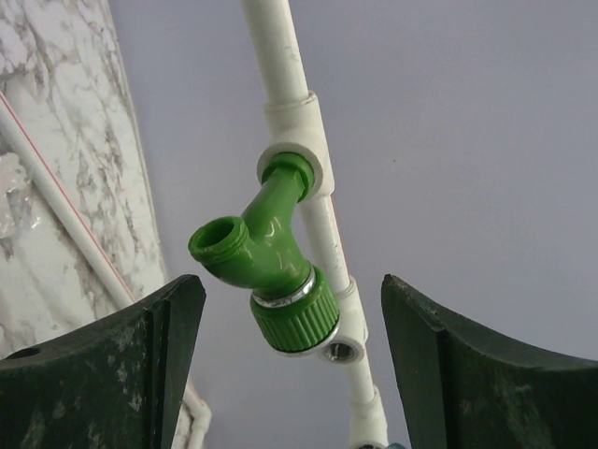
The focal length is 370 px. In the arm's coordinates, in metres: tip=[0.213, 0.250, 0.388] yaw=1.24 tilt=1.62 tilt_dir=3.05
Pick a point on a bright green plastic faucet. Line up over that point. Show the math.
Bright green plastic faucet: at (249, 250)
Going straight down, the gripper lands at: (285, 275)
Error right in the picture ≈ -0.023 m
Error up in the picture ≈ -0.009 m (as if seen from straight overhead; perspective puts the point's pixel above the landing spot)
Picture right, in the arm's axes = (cos(yaw), sin(yaw)) = (cos(1.24), sin(1.24)) = (0.325, 0.946)
Picture up, in the arm's axes = (-sin(yaw), cos(yaw)) = (-0.946, 0.325)
Move = error right × picture right + error up × picture up = -0.023 × (0.325, 0.946) + (-0.009) × (-0.946, 0.325) = (0.001, -0.025) m
New position = tip + move = (0.213, 0.250) + (0.001, -0.025) = (0.214, 0.225) m
Length of the move = √(0.001² + (-0.025)²) = 0.025 m
Already lined up (within 0.02 m)? 0.025 ≥ 0.02, so no
